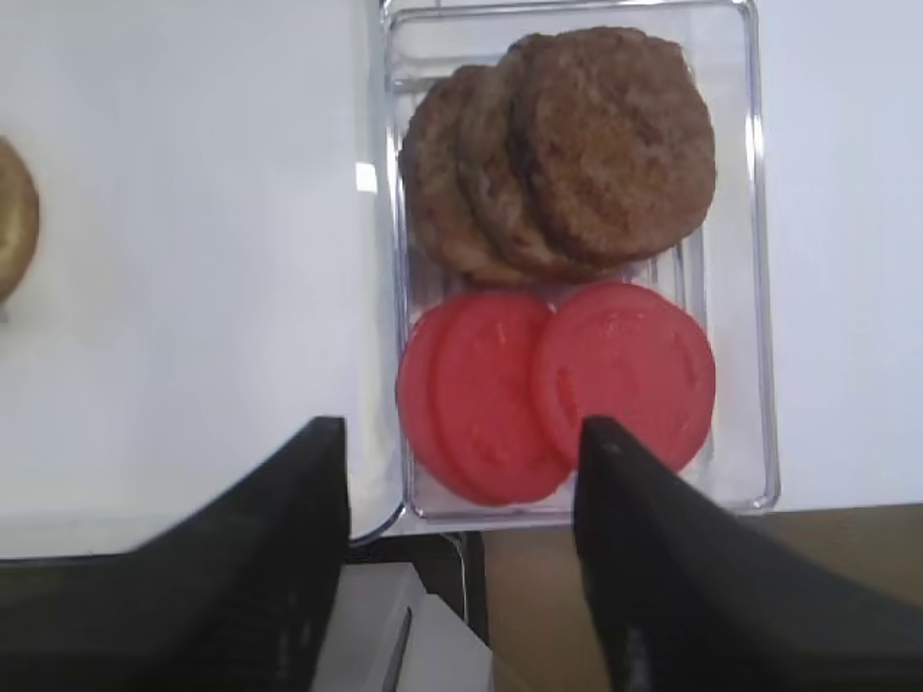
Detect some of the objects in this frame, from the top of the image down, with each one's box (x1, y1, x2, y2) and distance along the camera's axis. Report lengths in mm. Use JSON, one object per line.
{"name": "clear plastic tray", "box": [384, 0, 780, 528], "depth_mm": 300}
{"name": "brown burger patty", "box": [512, 27, 715, 265], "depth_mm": 256}
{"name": "brown burger patty", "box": [457, 35, 601, 281], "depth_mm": 245}
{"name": "brown burger patty", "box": [399, 66, 532, 285], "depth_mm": 249}
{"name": "brown burger patty", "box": [0, 138, 39, 303], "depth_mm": 289}
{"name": "red round disc", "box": [532, 281, 715, 471], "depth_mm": 279}
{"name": "red round disc", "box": [433, 294, 570, 503], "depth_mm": 252}
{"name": "red round disc", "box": [397, 296, 502, 506], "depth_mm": 241}

